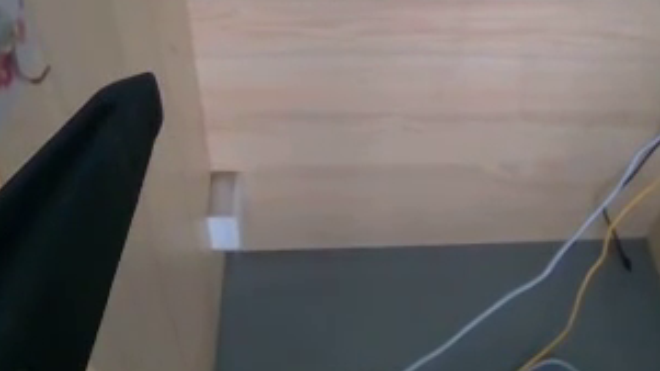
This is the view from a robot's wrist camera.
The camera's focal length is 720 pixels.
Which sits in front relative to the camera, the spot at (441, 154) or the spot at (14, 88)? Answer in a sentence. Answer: Pretty sure it's the spot at (14, 88).
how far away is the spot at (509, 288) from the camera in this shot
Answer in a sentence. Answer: That's 112.8 cm.
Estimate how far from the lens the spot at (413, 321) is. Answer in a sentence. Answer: I'd estimate 109.9 cm.
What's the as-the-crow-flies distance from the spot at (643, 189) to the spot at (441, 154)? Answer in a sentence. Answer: That's roughly 33.8 cm.
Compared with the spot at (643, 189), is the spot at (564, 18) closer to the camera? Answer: Yes
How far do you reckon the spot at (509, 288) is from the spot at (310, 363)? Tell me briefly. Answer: approx 32.4 cm
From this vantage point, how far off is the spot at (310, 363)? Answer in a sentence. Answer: I'd estimate 106.2 cm.
